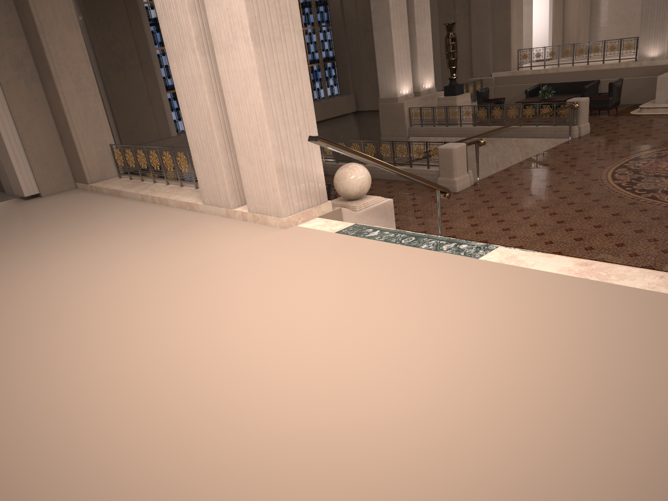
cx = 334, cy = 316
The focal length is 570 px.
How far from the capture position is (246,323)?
443cm

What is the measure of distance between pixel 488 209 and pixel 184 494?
7.81m

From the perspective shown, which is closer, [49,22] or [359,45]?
[49,22]

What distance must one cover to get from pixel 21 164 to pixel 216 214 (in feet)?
16.9

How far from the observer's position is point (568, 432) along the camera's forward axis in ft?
9.11

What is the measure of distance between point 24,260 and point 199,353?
411cm

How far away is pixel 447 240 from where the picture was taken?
5456mm

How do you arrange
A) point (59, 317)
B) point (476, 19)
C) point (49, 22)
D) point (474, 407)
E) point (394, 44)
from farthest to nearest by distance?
point (476, 19) → point (394, 44) → point (49, 22) → point (59, 317) → point (474, 407)

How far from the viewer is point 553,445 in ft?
8.87

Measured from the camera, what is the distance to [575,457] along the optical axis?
103 inches

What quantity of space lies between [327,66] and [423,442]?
2354cm

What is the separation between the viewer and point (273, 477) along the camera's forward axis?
9.15 feet

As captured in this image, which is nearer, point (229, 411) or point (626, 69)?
point (229, 411)

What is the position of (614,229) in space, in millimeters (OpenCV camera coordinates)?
(3783, -1166, 7742)

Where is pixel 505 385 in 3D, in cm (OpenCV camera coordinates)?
(95, 39, 320)

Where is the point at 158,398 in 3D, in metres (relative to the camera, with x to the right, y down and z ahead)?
(-1.10, 0.51, 3.61)

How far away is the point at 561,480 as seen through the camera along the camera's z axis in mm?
2503

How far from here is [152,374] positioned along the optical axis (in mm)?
3904

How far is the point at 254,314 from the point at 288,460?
6.16 feet

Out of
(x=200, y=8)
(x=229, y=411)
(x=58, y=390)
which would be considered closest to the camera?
(x=229, y=411)

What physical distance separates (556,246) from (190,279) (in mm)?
4771

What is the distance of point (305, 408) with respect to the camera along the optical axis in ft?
10.8

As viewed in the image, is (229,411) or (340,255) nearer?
(229,411)
